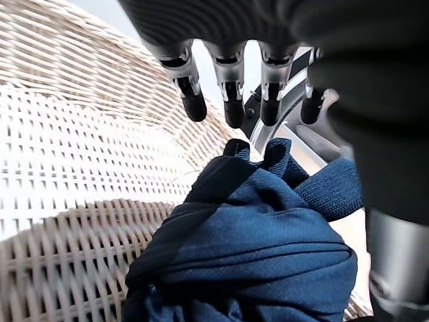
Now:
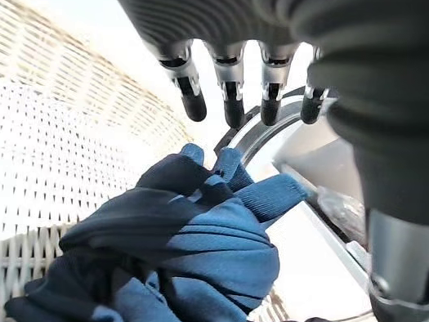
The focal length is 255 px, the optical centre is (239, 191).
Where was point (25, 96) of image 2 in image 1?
[34, 101]
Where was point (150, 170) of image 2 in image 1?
[200, 179]
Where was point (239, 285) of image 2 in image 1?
[328, 305]
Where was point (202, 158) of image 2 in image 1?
[250, 154]
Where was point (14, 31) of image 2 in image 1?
[3, 26]
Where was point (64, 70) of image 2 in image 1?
[68, 64]
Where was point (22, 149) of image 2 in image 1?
[50, 170]
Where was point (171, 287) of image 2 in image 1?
[257, 316]
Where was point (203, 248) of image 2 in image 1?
[286, 272]
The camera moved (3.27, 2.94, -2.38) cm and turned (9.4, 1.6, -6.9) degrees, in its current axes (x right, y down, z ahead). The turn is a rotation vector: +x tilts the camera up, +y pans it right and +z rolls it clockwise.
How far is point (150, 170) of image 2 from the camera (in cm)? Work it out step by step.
In image 1: (200, 179)
Lens distortion: small
With the camera's turn undone = (200, 179) rotated by (-9.4, -1.6, 6.9) degrees = (192, 216)
Shift in y = 216 - 170 = 46 px
Pixels from centre = 216 - 191 = 25 px
Depth = (focal length · move down - pixels from centre · move ahead) / shift = (255 · 2.94 - 25 · (-2.38)) / 46 = (749.7 - (-59.5)) / 46 = 809.2 / 46 = 17.6 cm
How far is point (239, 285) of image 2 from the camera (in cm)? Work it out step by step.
In image 1: (328, 305)
Lens distortion: small
With the camera's turn undone = (328, 305) rotated by (-9.4, -1.6, 6.9) degrees = (310, 369)
Shift in y = 369 - 285 = 84 px
Pixels from centre = 369 - 191 = 178 px
Depth = (focal length · move down - pixels from centre · move ahead) / shift = (255 · 2.94 - 178 · (-2.38)) / 84 = (749.7 - (-423.64)) / 84 = 1173.34 / 84 = 14.0 cm
